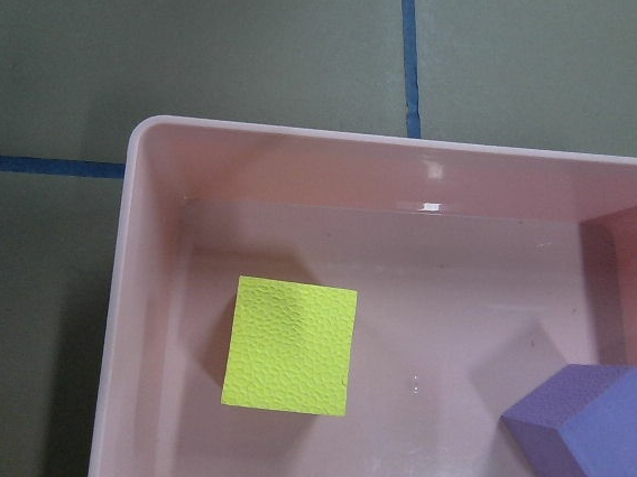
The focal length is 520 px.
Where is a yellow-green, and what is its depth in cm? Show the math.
Pixel: (292, 331)
Endpoints: (282, 410), (298, 283)
Span in pixels = √((298 - 282)² + (410 - 283)²) = 128 px
Real span ≈ 6.1 cm
Depth = focal length · real span / span in pixels = 520 · 6.1 / 128 = 24.8 cm
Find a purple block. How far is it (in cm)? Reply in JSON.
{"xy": [593, 421], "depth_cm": 27.7}
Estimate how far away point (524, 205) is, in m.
0.34
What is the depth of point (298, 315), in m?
0.26
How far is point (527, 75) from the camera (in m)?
0.40
